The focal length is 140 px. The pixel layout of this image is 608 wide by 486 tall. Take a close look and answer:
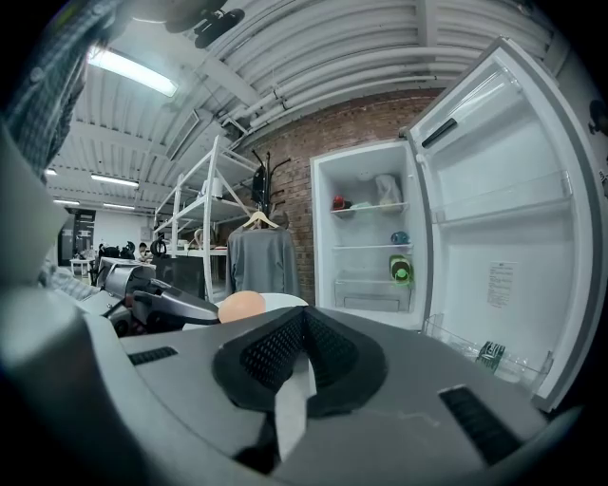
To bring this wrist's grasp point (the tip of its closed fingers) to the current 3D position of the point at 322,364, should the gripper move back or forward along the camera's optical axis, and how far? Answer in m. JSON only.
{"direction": "back", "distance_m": 0.026}

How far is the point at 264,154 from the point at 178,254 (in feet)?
5.270

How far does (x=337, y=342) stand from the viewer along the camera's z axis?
69 mm

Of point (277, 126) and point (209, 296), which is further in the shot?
point (277, 126)

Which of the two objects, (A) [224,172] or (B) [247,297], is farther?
(A) [224,172]

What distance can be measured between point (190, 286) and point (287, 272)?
2.673 feet

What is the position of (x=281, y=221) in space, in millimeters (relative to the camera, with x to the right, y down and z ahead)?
(-155, -120, 934)

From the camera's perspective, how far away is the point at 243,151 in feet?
6.055

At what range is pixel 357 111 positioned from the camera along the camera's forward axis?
1068 mm

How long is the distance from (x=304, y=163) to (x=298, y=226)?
2.093ft

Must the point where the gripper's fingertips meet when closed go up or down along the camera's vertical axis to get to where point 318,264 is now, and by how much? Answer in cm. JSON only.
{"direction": "down", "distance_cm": 5.8}

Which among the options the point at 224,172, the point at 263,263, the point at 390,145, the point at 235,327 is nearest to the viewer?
the point at 235,327

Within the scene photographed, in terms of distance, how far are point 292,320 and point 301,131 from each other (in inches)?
70.72

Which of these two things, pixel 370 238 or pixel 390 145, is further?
pixel 370 238

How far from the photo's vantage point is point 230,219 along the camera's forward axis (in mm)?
1838

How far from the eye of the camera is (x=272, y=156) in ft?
5.127

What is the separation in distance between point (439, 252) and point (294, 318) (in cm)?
47.5

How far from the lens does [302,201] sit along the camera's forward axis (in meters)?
1.341

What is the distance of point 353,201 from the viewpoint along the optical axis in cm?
93.0

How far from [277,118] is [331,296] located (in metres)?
1.848

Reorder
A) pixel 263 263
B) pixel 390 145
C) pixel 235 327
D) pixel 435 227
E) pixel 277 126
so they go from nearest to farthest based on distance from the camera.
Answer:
pixel 235 327 → pixel 435 227 → pixel 390 145 → pixel 263 263 → pixel 277 126

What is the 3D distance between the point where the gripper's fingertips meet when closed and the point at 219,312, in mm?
101

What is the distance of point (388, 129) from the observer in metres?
0.944

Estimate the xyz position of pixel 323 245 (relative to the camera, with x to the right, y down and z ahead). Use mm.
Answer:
(85, 26, 664)

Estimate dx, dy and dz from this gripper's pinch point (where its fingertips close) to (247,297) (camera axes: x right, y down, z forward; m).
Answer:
(-0.059, 0.013, 0.045)

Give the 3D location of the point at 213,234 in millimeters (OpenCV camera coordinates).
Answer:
(-860, -46, 1215)

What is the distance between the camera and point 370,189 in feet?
2.859
